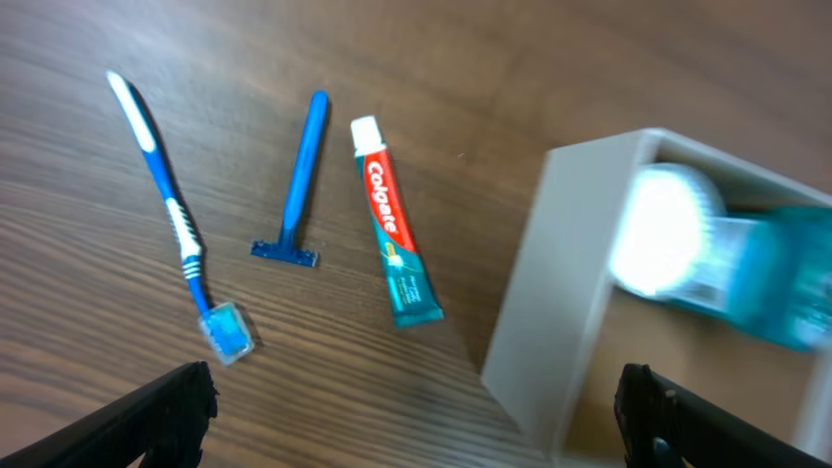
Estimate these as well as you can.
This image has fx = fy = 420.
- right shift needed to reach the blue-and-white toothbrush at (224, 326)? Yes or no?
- No
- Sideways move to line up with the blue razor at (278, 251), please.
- 88 mm to the left
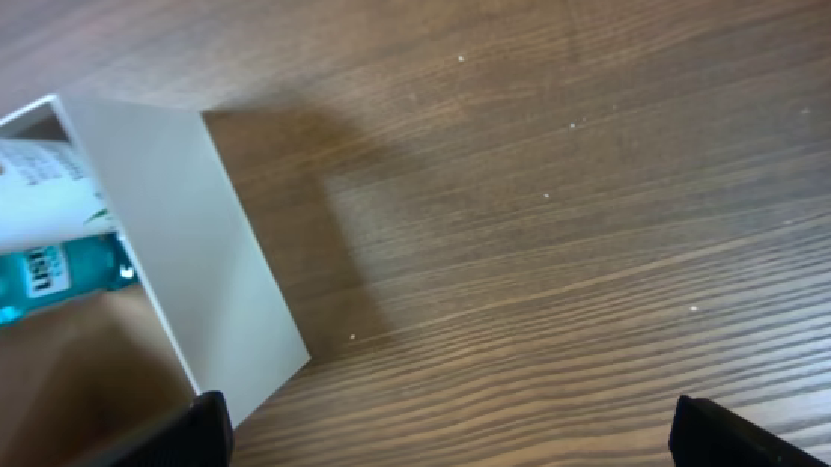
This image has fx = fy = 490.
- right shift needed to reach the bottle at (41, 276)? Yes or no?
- No
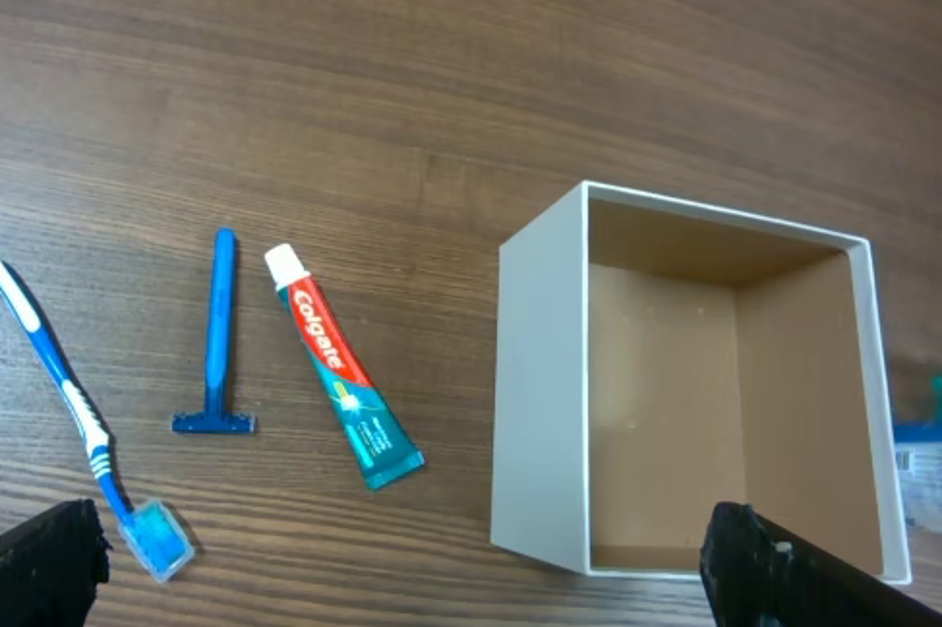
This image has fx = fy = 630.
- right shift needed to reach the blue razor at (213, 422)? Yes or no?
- No
